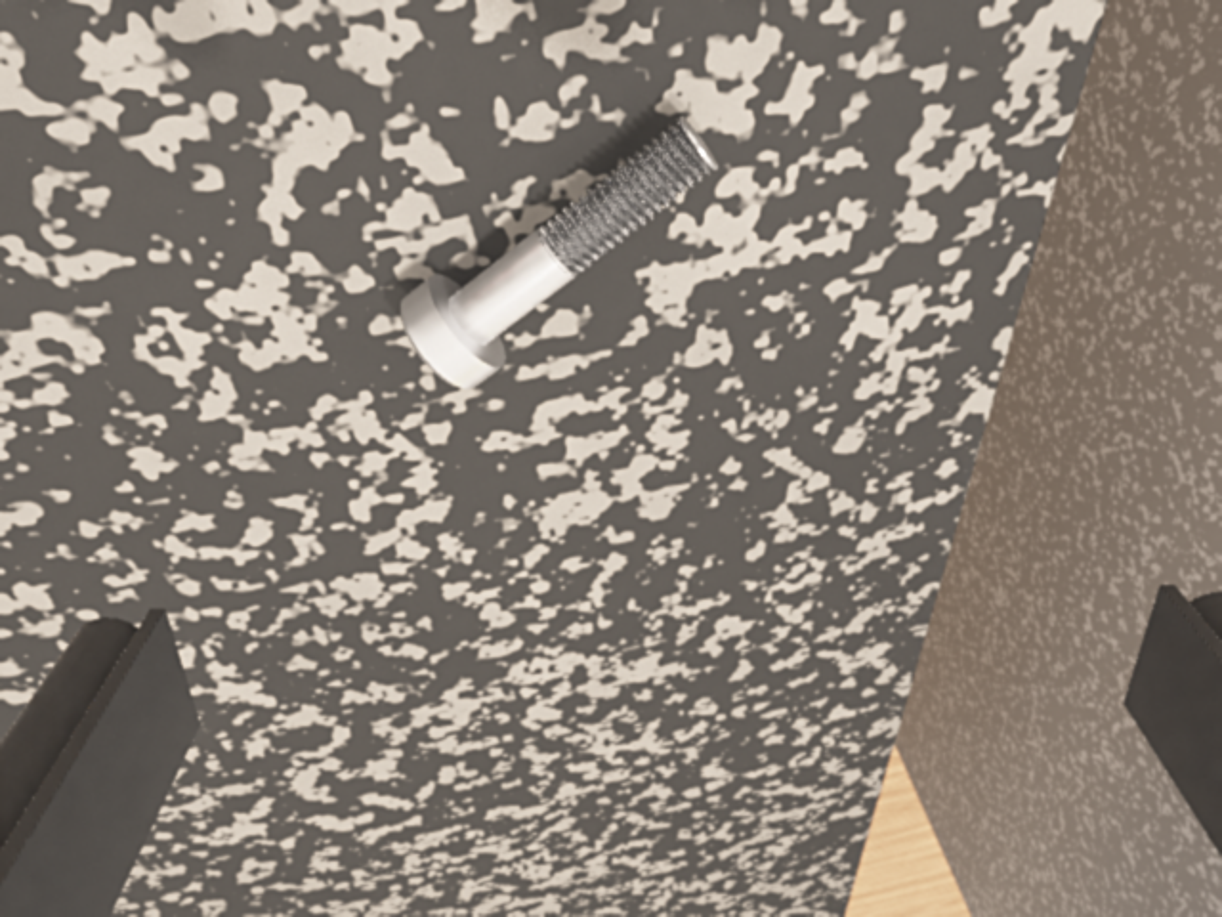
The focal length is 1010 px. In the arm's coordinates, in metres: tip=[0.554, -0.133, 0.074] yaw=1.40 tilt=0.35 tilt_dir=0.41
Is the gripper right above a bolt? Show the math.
Bolt: pixel (547, 260)
Spot straight below the gripper: (477, 20)
Offset right in the image ≈ 0.009 m
Offset up in the image ≈ -0.052 m
Image right, in the arm's axes = (cos(yaw), sin(yaw)) = (cos(1.40), sin(1.40)) = (0.170, 0.985)
Image up, in the arm's axes = (-sin(yaw), cos(yaw)) = (-0.985, 0.170)
Move = offset right × image right + offset up × image up = 0.009 × (0.170, 0.985) + (-0.052) × (-0.985, 0.170) = (0.053, 0.000) m
New position = tip + move = (0.554, -0.133) + (0.053, 0.000) = (0.607, -0.133) m
Distance to move = √(0.053² + 0.000²) = 0.053 m
Lined up (within 0.02 m)? 0.053 ≥ 0.02, so no
